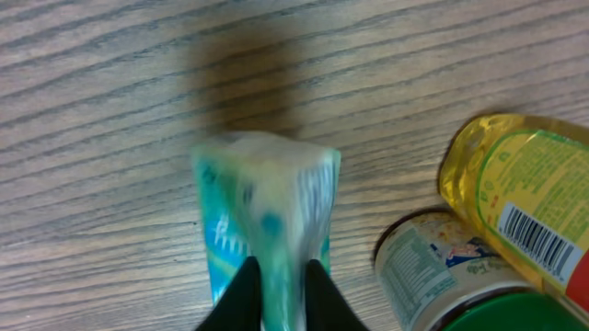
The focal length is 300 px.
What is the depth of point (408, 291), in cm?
14.8
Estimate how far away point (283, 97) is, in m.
0.137
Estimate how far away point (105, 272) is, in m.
0.163
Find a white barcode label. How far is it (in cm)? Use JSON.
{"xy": [555, 253], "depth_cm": 10.7}
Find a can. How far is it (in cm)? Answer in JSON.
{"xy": [443, 272], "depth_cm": 13.9}
